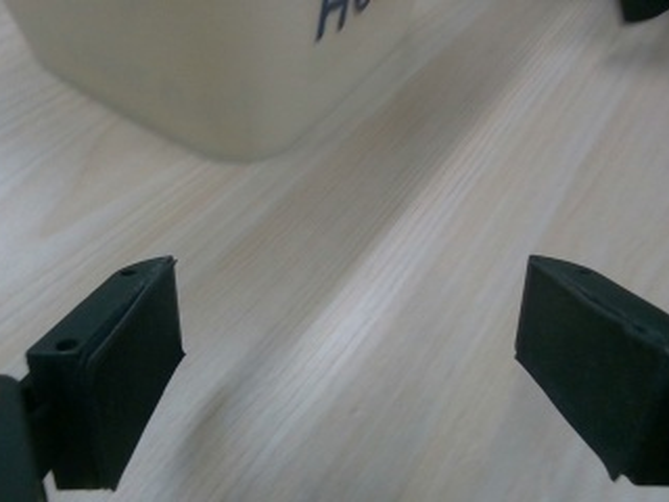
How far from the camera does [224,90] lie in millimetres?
144

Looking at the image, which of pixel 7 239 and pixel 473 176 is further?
pixel 473 176

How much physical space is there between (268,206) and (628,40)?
21.5 centimetres

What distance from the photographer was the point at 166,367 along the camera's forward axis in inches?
3.55

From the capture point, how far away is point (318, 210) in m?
0.16

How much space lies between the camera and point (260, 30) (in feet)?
0.43

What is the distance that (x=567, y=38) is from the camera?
0.24 m

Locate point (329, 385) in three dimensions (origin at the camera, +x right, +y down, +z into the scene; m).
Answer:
(-0.002, 0.037, 0.126)

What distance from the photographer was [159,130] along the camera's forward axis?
0.570 ft

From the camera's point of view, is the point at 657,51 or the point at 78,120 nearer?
the point at 78,120

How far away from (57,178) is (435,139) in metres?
0.15

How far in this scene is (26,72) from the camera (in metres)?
0.20

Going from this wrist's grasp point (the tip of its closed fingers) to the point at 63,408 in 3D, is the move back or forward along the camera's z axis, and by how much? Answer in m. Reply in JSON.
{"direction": "back", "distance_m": 0.051}

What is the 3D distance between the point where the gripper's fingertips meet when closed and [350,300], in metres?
0.03

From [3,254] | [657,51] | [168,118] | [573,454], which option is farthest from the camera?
[657,51]

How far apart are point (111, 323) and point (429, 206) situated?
12.1 cm

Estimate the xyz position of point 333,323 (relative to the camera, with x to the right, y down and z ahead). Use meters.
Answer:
(0.000, 0.022, 0.137)

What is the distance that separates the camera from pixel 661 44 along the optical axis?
24.0 cm

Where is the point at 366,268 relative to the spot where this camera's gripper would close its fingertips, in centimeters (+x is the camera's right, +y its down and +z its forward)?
(0.6, -0.2, 3.5)

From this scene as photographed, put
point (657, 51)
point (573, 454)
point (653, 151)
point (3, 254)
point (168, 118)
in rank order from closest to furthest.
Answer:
point (573, 454), point (3, 254), point (168, 118), point (653, 151), point (657, 51)

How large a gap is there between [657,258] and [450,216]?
0.07 metres

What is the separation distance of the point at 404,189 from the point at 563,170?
0.216 ft

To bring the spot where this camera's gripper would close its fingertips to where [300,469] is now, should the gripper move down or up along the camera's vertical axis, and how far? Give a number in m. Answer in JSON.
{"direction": "down", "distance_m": 0.047}

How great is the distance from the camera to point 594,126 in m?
0.20

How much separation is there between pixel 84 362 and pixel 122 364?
0.40 inches

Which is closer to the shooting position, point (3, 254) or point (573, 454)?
point (573, 454)

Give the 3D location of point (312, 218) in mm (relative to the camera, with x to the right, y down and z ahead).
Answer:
(-8, -11, 159)
